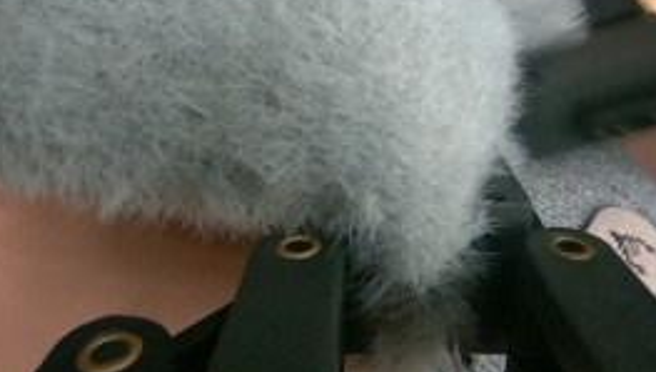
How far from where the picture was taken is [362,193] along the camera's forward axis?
3.11 inches

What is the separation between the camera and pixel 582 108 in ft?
0.329

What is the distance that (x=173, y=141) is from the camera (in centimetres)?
8.2

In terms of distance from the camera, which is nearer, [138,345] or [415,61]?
[138,345]

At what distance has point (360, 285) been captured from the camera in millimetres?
83

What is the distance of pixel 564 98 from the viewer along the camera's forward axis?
101 millimetres

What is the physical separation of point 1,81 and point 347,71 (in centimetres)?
5.2

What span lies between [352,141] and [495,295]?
3.3 centimetres

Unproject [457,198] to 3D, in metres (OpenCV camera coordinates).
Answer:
(0.019, 0.002, 0.080)

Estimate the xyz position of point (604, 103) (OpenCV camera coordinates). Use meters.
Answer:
(0.054, -0.016, 0.103)

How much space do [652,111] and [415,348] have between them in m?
0.062

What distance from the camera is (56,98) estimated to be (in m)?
0.082

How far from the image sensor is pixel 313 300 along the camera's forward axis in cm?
6.4

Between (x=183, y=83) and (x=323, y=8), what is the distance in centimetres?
2.4

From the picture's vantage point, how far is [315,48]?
78 mm

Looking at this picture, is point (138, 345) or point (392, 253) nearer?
point (138, 345)

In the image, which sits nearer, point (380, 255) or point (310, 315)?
point (310, 315)

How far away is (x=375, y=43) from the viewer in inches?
3.08

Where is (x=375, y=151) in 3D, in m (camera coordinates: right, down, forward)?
(0.007, -0.005, 0.078)

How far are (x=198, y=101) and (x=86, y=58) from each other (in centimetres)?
1.8

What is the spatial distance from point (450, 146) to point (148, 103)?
0.150 ft
